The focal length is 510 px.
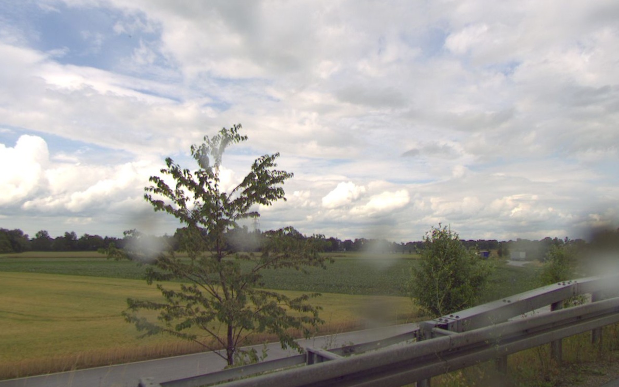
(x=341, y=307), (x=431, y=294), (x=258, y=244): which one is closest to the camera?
(x=258, y=244)

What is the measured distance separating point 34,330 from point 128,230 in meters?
17.6

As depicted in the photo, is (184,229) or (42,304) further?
(42,304)

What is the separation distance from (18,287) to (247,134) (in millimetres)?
53739

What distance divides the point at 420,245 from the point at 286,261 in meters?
9.29

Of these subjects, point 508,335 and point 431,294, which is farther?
point 508,335

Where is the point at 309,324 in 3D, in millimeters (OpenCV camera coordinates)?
(-27, 7883, 31917)

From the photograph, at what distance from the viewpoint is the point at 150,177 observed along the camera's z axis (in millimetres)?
12591

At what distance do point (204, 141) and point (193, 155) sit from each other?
1.62ft

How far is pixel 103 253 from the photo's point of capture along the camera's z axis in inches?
512

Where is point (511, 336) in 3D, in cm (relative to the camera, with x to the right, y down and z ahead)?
(1170, 801, 3041)

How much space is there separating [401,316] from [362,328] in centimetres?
622

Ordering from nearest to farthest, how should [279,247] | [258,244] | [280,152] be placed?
[258,244]
[279,247]
[280,152]

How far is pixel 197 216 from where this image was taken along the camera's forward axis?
12656 mm

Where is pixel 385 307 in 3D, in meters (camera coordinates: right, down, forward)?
(5.87, 8.57, 40.23)

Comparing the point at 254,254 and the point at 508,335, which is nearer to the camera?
the point at 254,254

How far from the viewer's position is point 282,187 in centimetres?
1202

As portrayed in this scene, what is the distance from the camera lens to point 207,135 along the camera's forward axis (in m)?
12.1

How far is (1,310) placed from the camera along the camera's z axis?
118 feet

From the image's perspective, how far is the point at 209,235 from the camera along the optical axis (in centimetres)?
1388

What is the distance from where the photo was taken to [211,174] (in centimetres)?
1264

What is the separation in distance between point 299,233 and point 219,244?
233 centimetres

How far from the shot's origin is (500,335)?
101 feet
